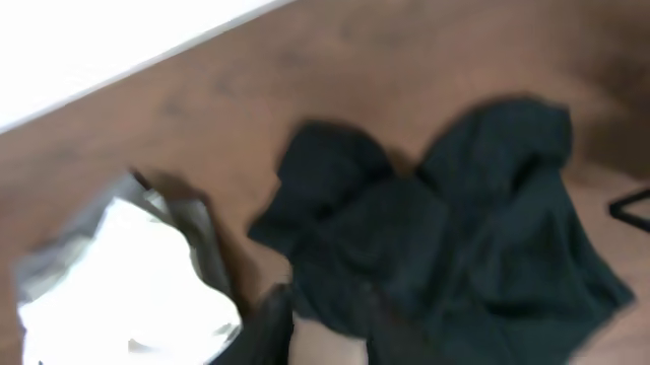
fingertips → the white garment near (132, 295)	34.2 cm
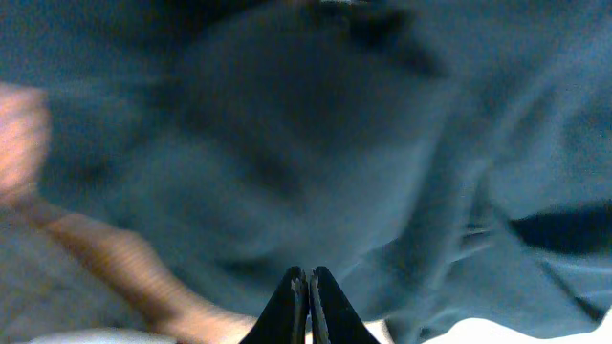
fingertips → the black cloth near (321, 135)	8.3 cm
